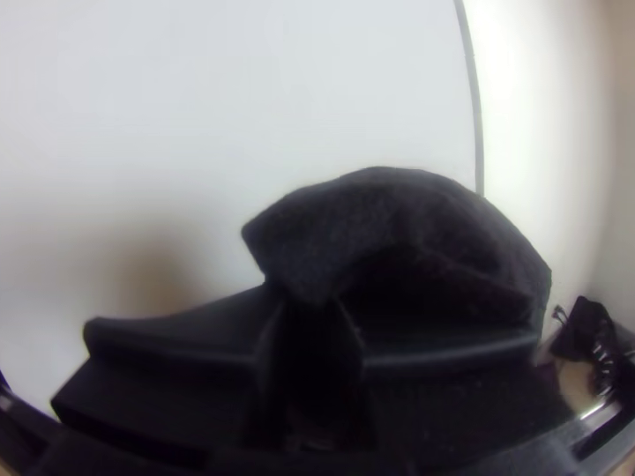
Input: Tell me the distance between the camera and point x=427, y=65. In centimeters, please. Number only.
Output: 39
Input: Work out how far point x=204, y=215 is from the camera's viewpoint. In centimeters, please. Number only.
Output: 38
Input: Point x=208, y=212 — depth (centimeters)? Number only.
Output: 38
Input: Checking: how far is point x=345, y=16 from point x=427, y=65 (centimeters)? Number only.
Output: 15
Input: Could you estimate how far point x=171, y=219 is from the camera (centimeters)? Number only.
Output: 37
Input: Say the depth of point x=345, y=16. In centimeters, please. Number only.
Output: 33
Input: So how far away from us is point x=109, y=15 in this picture (centimeters)? Number only.
Output: 23
